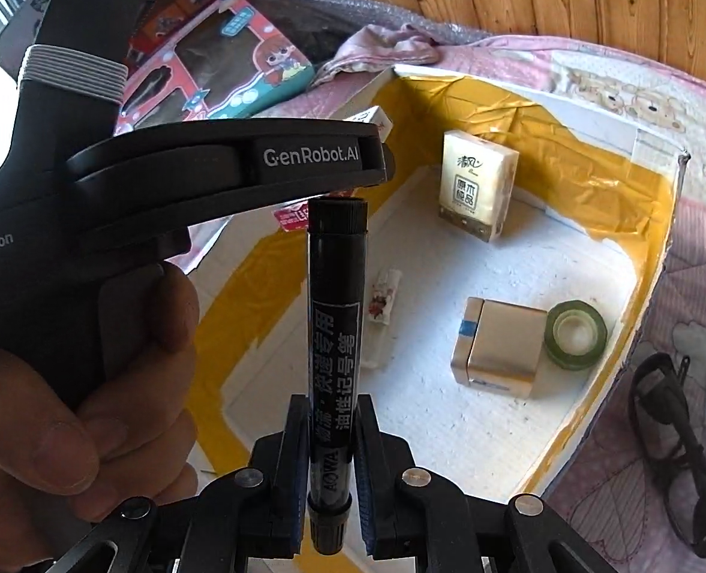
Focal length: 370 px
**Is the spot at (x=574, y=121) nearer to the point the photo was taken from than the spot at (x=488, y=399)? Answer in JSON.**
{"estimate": true}

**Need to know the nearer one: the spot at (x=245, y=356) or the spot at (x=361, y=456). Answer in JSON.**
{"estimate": "spot at (x=361, y=456)"}

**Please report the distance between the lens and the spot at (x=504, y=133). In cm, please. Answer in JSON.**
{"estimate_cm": 23.9}

